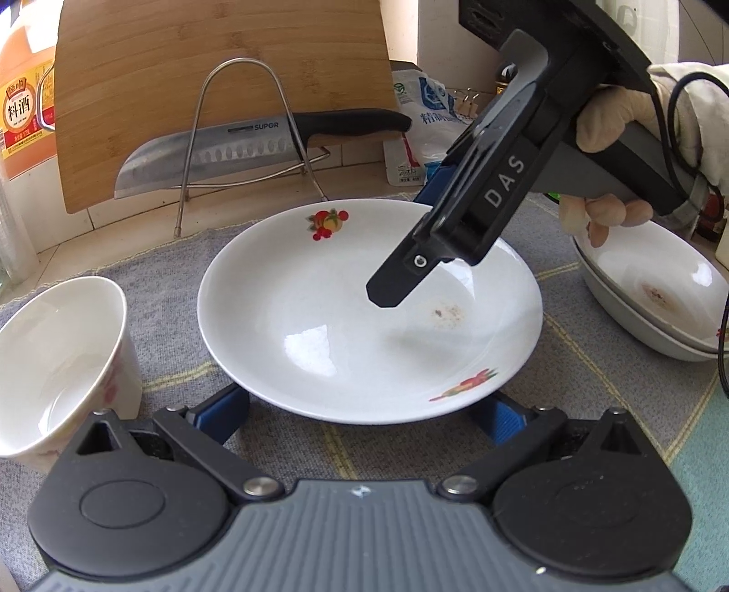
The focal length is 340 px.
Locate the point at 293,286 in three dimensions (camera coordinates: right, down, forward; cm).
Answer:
(-4.1, -1.2, 20.8)

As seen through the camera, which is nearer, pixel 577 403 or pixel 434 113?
pixel 577 403

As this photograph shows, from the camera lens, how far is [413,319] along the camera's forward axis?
0.625 feet

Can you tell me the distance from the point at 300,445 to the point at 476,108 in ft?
1.344

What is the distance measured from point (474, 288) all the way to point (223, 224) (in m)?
0.227

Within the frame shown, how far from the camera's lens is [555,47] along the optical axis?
3.40 inches

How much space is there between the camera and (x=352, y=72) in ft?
0.963

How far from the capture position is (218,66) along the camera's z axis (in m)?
0.213

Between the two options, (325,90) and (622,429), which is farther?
(325,90)

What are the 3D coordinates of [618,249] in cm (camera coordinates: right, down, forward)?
(24.0, -5.3, 24.5)

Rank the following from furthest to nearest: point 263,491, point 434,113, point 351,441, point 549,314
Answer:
point 434,113, point 549,314, point 351,441, point 263,491

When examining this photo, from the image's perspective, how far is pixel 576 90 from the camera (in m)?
0.089

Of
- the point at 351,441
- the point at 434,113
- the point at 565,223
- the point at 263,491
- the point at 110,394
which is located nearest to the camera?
the point at 263,491

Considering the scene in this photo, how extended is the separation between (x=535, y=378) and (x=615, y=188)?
4.44 inches

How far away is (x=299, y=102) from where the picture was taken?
283mm

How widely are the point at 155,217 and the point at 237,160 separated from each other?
12.5cm

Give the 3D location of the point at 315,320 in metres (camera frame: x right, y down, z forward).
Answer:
(-0.025, 0.008, 0.191)

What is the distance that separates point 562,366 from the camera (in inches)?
6.46

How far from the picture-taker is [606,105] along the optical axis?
10.3cm

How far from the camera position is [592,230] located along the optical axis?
0.166 metres

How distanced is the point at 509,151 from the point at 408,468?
126mm

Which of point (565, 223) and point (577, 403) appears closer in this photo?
point (577, 403)

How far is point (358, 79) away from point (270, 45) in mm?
100
